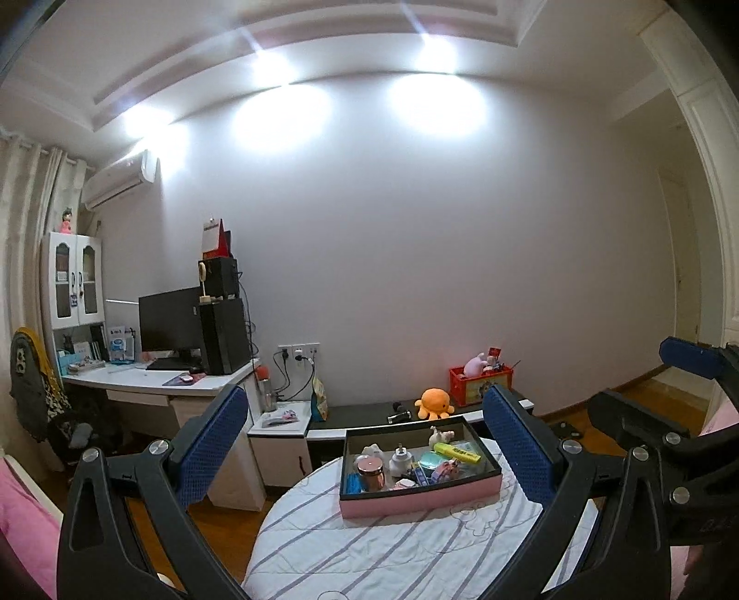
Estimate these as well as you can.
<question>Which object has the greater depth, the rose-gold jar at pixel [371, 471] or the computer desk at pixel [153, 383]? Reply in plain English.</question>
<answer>The more distant is the computer desk.</answer>
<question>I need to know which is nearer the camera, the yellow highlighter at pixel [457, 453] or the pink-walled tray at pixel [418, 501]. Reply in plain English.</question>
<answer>The pink-walled tray is closest.</answer>
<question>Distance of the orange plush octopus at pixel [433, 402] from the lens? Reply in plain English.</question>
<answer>1.29 m.</answer>
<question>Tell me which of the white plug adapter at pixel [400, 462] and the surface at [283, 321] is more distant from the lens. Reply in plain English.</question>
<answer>Probably the surface at [283, 321].</answer>
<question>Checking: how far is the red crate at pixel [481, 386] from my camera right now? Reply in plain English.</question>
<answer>Close to 1.36 m.</answer>
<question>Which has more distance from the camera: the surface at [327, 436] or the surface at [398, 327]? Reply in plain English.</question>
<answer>The surface at [398, 327] is deeper.</answer>
